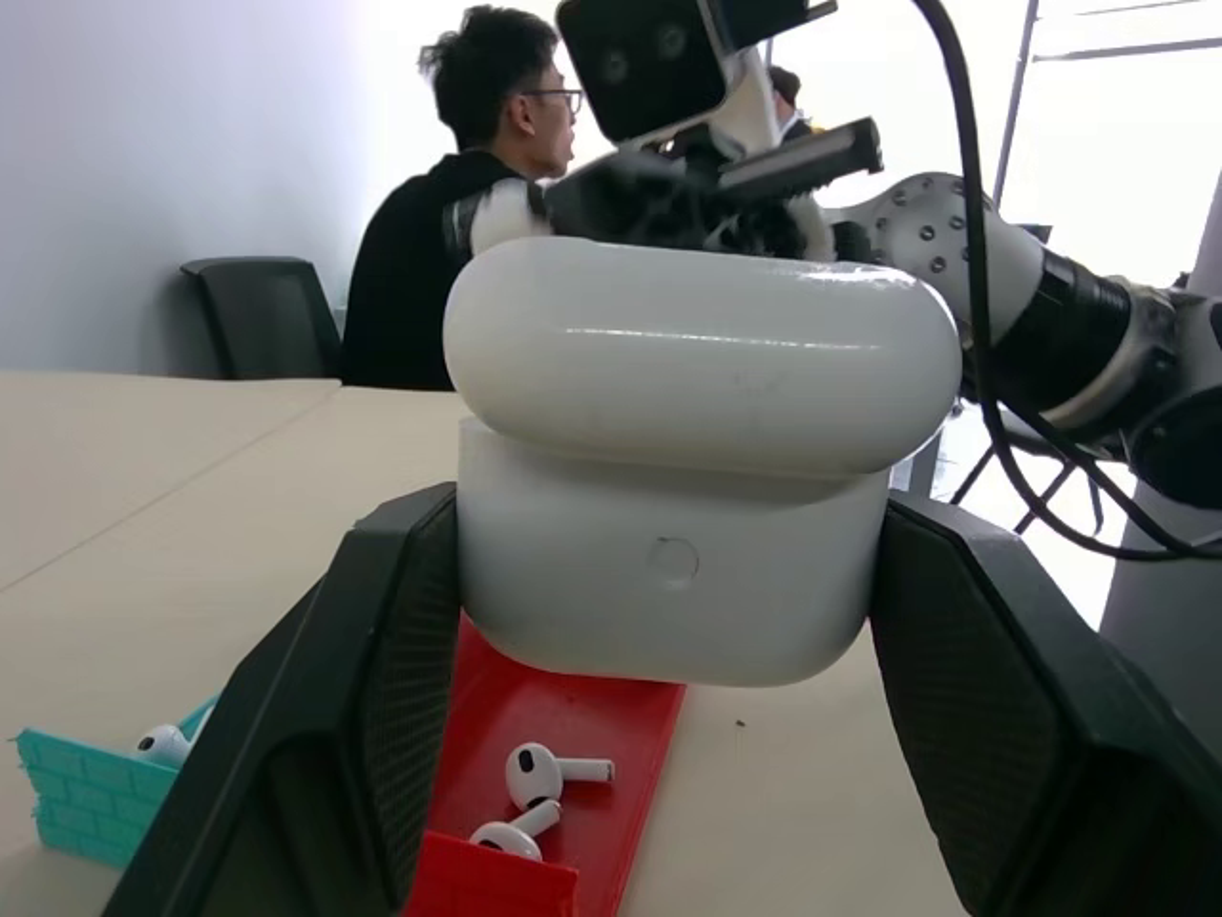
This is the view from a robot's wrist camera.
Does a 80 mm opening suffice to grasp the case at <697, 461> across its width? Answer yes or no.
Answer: yes
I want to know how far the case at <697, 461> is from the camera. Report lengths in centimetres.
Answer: 8 cm
